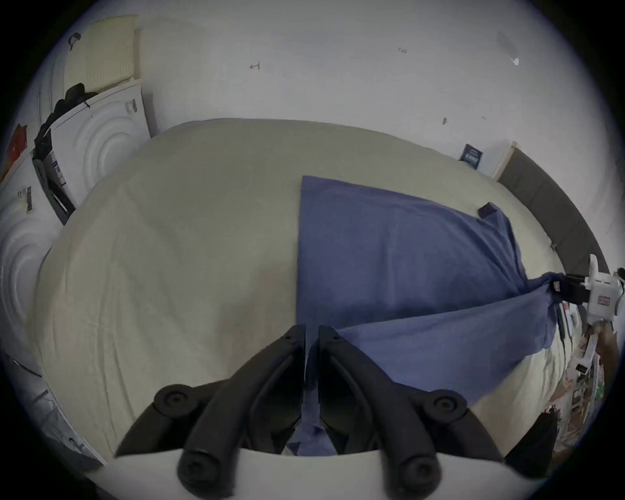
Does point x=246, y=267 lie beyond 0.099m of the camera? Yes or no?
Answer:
yes
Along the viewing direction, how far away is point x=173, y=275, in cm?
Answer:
The depth is 18.3cm.
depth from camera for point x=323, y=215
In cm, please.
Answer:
Its depth is about 26.9cm.
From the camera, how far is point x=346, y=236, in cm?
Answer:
Roughly 24.8cm from the viewpoint.
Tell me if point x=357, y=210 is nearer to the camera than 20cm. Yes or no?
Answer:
no
